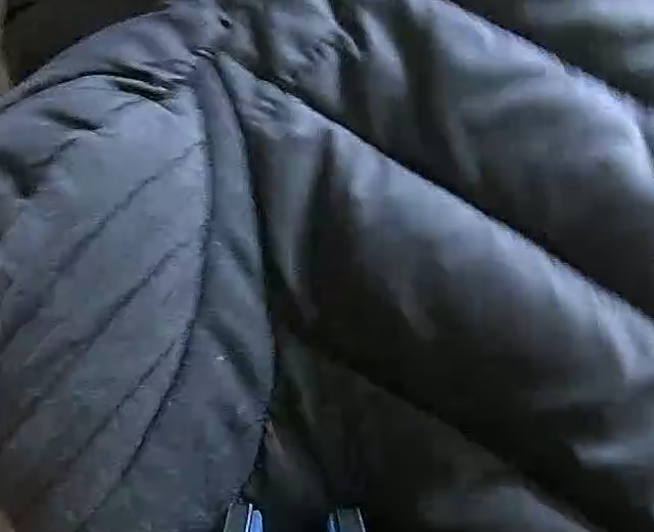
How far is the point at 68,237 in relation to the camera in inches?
4.27

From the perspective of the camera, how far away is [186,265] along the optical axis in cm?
11.5

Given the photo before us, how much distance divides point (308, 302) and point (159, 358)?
0.029m

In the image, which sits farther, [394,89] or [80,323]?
[394,89]

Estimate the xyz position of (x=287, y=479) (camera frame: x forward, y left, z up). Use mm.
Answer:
(113, 7, -40)

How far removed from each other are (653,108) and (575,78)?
1.9cm

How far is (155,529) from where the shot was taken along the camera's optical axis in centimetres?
10.1

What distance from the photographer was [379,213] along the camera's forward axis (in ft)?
0.378

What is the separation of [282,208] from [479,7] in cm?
6.7

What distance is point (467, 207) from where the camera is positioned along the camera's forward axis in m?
0.117

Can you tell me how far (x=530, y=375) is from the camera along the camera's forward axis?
10.5 centimetres

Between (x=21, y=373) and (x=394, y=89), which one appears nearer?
(x=21, y=373)

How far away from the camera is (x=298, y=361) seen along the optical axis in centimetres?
11.8

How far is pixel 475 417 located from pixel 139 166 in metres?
0.079

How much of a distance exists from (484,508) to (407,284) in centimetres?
4.3

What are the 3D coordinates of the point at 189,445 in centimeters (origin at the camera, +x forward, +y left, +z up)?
(10.6, 2.4, -3.2)

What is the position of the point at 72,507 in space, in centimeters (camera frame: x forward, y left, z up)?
(10.0, 4.6, -4.3)

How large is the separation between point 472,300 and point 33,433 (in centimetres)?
8.2

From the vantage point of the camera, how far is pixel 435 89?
12.3cm

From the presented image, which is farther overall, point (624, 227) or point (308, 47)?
point (308, 47)

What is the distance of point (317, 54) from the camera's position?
133mm
